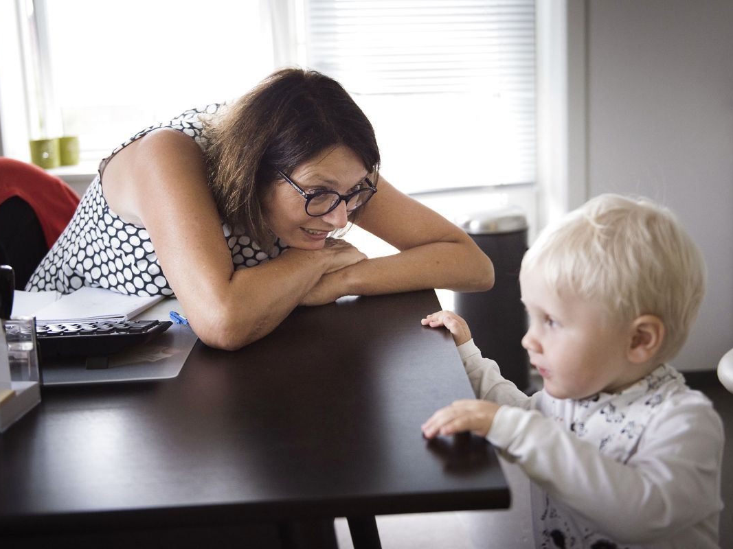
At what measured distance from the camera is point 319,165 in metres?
1.51

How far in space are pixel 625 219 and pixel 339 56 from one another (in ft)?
8.08

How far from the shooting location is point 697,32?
325cm

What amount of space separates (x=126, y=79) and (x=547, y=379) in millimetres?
2719

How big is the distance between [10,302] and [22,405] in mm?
170

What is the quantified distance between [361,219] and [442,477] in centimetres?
104

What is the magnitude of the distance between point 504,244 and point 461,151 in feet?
1.75

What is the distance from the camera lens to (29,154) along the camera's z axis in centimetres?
327

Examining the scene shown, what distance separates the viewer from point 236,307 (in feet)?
4.40

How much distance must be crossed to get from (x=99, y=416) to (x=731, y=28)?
2.99 meters

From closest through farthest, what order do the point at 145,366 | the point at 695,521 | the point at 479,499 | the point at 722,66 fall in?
the point at 479,499 < the point at 695,521 < the point at 145,366 < the point at 722,66

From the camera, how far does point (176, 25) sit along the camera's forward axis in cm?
334

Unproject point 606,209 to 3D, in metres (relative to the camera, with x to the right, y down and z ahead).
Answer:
(0.30, -0.08, 1.07)

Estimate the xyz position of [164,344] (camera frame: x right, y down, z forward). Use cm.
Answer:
(-31, 11, 135)

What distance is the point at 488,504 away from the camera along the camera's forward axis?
82 centimetres

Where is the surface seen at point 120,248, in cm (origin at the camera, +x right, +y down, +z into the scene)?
(-49, -5, 174)

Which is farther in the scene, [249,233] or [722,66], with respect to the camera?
[722,66]

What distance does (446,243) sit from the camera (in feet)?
5.84

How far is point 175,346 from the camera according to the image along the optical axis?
1341 mm

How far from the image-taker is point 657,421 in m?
1.02

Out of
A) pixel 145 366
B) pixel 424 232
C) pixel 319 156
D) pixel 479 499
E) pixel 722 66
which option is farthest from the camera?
pixel 722 66

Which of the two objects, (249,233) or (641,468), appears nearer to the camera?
(641,468)

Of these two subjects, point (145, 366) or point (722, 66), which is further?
point (722, 66)
